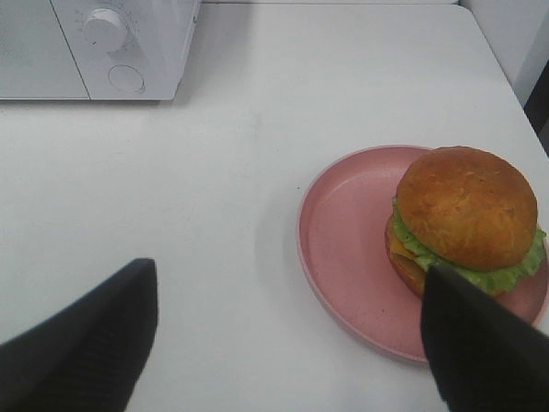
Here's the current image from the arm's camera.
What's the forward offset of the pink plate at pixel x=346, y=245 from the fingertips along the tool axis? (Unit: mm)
Around 252 mm forward.
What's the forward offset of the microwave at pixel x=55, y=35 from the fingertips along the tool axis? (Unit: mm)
Around 366 mm forward.
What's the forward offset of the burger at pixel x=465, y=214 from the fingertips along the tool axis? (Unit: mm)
Around 188 mm forward.
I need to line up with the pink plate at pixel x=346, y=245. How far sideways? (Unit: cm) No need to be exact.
That's 5 cm to the right.
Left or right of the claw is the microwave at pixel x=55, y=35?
From what I can see, left.
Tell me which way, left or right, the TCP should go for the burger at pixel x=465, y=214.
Hmm, right.
